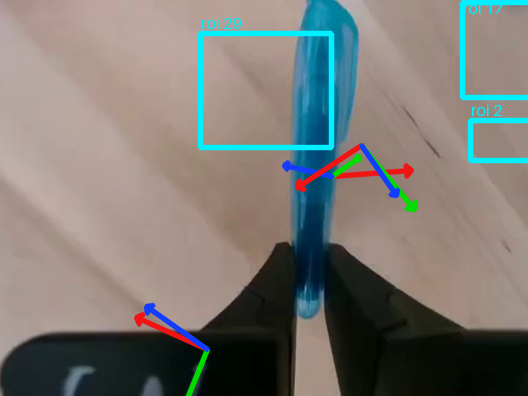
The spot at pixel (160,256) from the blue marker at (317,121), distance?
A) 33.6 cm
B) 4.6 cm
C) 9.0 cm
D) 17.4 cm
C) 9.0 cm
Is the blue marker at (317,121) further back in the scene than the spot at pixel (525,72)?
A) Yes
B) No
B) No
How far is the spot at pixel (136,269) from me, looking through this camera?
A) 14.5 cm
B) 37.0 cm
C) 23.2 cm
A) 14.5 cm
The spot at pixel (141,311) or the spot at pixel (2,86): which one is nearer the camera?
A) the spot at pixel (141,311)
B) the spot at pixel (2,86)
B) the spot at pixel (2,86)
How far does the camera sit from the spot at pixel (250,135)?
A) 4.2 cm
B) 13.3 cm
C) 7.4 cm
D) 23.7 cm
B) 13.3 cm
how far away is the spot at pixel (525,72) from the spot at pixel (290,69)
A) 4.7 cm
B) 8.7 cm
B) 8.7 cm
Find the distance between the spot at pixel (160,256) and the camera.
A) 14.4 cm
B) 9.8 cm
A) 14.4 cm
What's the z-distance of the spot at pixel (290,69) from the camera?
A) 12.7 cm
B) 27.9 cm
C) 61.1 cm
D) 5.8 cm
A) 12.7 cm
